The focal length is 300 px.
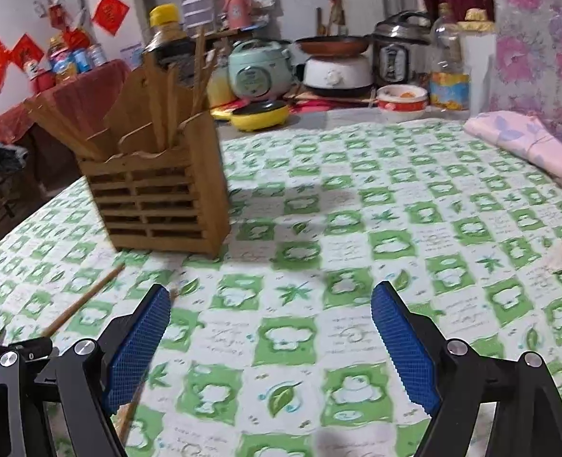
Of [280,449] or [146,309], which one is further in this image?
[280,449]

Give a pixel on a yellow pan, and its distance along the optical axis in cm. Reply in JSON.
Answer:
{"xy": [261, 112], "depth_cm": 66.5}

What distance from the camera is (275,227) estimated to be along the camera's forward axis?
329mm

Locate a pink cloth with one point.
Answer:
[558,160]

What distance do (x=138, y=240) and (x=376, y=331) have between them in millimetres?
261

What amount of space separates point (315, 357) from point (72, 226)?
41.8cm

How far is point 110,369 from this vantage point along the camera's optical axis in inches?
2.59

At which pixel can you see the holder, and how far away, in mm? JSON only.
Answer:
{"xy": [161, 199], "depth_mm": 267}

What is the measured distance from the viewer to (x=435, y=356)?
7.0 centimetres

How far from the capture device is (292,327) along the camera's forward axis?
8.44 inches

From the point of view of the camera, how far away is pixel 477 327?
17.8 cm

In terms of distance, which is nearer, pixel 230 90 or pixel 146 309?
pixel 146 309

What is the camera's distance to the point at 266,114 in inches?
26.18

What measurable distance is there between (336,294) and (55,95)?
1.817 m

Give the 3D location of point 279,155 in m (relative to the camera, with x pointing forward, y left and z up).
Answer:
(0.507, 0.003, 0.127)

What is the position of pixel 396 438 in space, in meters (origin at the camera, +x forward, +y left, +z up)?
(0.131, -0.068, -0.123)

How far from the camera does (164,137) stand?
0.236 meters

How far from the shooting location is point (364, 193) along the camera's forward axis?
361mm

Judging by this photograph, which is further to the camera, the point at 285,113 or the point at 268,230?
the point at 285,113

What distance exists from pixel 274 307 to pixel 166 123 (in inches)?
7.09
